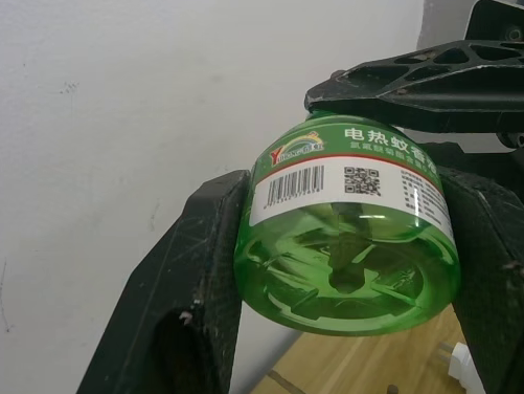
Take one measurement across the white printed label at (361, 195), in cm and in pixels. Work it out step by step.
True size ~ 3.5 cm
Opposite edges: (257, 187), (444, 202)
Apparent size = sqrt((444 - 257)**2 + (202 - 187)**2) = 188 px
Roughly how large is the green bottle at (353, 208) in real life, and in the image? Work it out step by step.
True size ~ 4.6 cm
Opposite edges: (340, 334), (363, 119)
Apparent size = sqrt((363 - 340)**2 + (334 - 119)**2) = 216 px
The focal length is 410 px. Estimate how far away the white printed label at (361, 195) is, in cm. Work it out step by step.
Depth = focal length * true size / apparent size = 410 * 3.5 / 188 = 7.6 cm
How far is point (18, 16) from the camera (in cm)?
16.5
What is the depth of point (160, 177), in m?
0.241
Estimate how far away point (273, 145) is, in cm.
8.7
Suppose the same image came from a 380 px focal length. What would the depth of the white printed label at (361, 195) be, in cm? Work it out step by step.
Depth = focal length * true size / apparent size = 380 * 3.5 / 188 = 7.1 cm
